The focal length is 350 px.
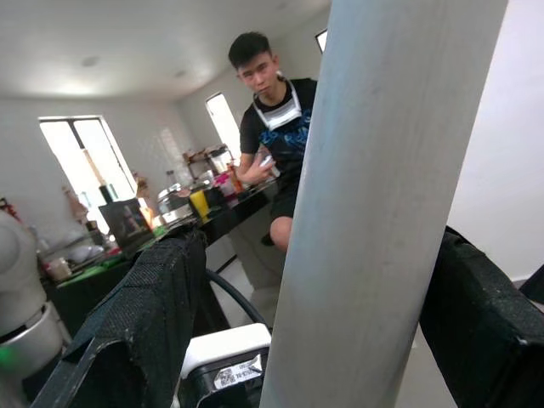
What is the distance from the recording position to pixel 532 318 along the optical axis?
59mm

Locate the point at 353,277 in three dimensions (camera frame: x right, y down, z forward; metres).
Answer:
(0.016, 0.015, 0.070)

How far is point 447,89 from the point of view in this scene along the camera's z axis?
63 mm

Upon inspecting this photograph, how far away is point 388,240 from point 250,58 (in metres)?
1.218

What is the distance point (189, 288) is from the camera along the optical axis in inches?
3.44

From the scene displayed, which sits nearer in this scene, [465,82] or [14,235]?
[465,82]

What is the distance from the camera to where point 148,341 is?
0.208ft

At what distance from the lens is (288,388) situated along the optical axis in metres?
0.083

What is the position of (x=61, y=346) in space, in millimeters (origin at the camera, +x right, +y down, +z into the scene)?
(-190, 129, 310)

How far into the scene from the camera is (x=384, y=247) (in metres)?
0.068

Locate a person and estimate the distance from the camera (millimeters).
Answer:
[276, 127], 1256 millimeters

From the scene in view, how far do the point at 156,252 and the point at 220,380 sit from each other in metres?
0.077

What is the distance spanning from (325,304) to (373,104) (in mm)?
41

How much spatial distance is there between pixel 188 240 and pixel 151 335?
0.030 meters

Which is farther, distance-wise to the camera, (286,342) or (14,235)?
(14,235)

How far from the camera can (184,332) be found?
83mm

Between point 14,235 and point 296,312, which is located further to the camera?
point 14,235

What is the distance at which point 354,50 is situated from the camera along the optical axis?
0.211ft
